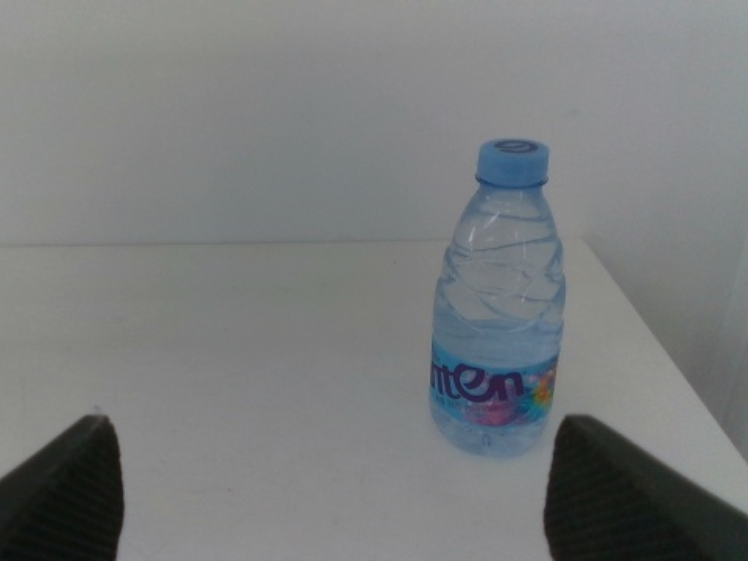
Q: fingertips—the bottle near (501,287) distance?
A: Close to 234 mm.
